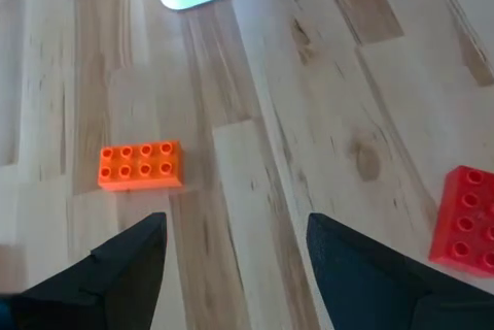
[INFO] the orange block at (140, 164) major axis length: 7 centimeters.
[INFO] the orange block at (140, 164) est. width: 3 centimeters.
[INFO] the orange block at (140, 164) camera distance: 26 centimeters.
